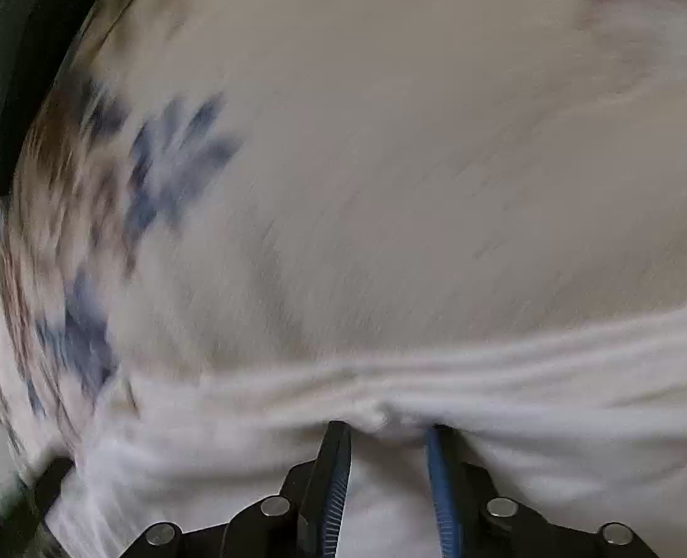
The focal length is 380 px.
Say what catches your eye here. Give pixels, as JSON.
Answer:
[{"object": "blanket", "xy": [454, 129]}, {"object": "pants", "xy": [641, 409]}]

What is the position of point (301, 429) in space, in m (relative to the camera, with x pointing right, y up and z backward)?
(-0.015, -0.049, -0.119)

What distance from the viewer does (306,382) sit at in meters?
0.122

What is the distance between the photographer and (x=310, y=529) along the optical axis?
0.069 m

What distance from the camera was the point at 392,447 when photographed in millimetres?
109

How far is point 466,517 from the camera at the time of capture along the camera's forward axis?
0.069 metres

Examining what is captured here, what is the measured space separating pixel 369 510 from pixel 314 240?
90 mm

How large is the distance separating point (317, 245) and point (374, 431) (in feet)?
0.200

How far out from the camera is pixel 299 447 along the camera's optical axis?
11.9 centimetres

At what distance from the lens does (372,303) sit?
0.113 metres

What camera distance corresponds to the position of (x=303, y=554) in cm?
6.1

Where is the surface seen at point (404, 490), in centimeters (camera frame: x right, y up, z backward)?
(1.8, -6.6, -10.5)

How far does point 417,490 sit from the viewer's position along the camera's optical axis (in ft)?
0.340
